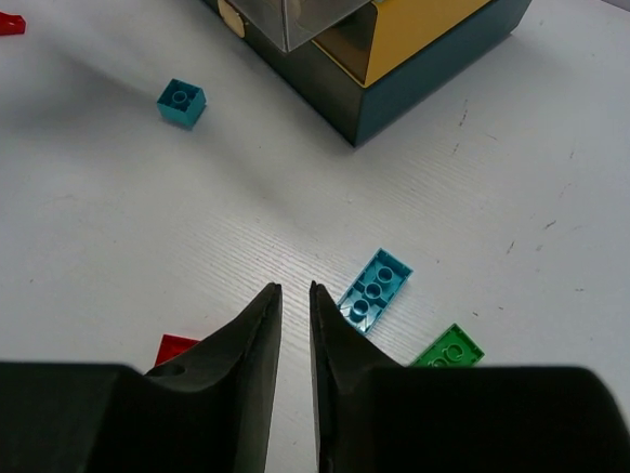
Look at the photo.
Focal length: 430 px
In this photo, of pixel [24, 218] and pixel [491, 87], the more distant one is pixel [491, 87].
In this image, the depth of pixel [198, 188] is roughly 37.8 cm.
Seen from the camera, pixel [149, 146] lies at a depth of 39.4 cm.
distance from pixel [24, 91] to pixel [491, 87] is roughly 46.4 cm
